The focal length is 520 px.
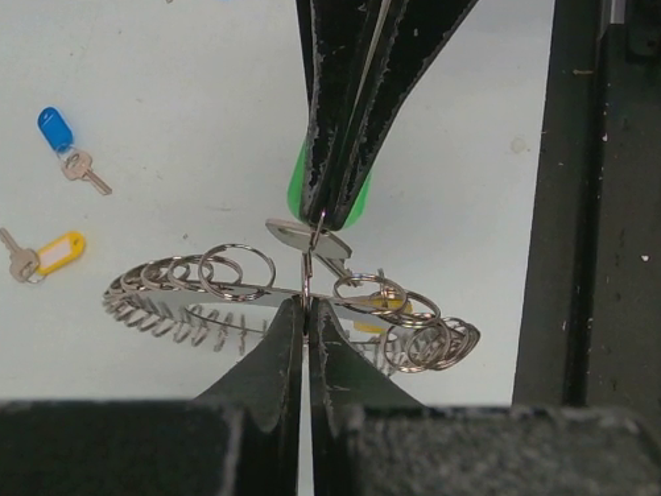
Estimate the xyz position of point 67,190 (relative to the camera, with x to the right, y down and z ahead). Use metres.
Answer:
(-0.216, -0.047, 0.415)

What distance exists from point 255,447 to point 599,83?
0.432 metres

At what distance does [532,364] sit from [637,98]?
210mm

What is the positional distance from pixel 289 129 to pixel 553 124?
0.656 feet

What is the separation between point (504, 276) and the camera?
0.357 meters

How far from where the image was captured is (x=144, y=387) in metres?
0.360

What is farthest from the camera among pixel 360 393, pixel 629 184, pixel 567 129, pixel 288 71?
pixel 288 71

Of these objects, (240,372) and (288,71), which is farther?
(288,71)

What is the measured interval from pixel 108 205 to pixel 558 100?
35.9cm

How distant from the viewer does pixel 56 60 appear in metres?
0.456

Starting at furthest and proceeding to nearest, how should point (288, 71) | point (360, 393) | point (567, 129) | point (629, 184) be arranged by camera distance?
point (288, 71)
point (567, 129)
point (629, 184)
point (360, 393)

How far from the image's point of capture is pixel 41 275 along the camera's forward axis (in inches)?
15.47

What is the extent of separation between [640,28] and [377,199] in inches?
9.20

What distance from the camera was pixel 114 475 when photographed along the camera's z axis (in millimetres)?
31

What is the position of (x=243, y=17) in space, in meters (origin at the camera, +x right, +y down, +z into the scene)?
(-0.076, -0.200, 0.445)

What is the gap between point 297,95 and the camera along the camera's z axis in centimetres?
41.6

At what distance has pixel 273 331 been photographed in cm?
11.8

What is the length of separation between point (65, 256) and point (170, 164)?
10.9 cm

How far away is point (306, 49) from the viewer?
11.1 cm

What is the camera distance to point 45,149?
16.92 inches

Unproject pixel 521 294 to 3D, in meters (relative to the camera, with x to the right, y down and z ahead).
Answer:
(0.129, 0.032, 0.353)

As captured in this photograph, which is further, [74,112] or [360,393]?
[74,112]

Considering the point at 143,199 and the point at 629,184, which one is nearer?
the point at 629,184
